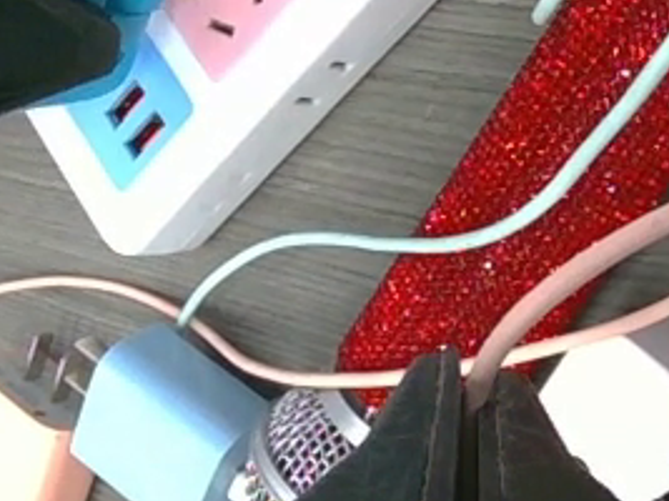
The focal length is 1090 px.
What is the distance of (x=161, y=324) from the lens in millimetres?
301

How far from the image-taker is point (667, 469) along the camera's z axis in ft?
0.676

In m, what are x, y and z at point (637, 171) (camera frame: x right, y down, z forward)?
(0.059, -0.015, 0.206)

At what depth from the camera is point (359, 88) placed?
0.914ft

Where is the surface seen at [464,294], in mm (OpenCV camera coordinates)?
(28, 9, 224)

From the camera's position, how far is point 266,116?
26.3 centimetres

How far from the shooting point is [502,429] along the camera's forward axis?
0.113 meters

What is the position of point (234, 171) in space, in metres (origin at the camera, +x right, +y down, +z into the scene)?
(-0.024, -0.020, 0.278)

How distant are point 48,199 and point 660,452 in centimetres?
21.4

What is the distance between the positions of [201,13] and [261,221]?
6.0 centimetres

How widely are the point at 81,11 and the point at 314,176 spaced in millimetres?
80

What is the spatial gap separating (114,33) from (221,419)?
98 millimetres

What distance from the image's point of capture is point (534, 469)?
10.1 cm

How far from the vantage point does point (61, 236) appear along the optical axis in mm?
347

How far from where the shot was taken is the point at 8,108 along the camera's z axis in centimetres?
23.3

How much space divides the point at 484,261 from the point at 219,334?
11.1cm

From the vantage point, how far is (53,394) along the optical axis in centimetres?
33.2
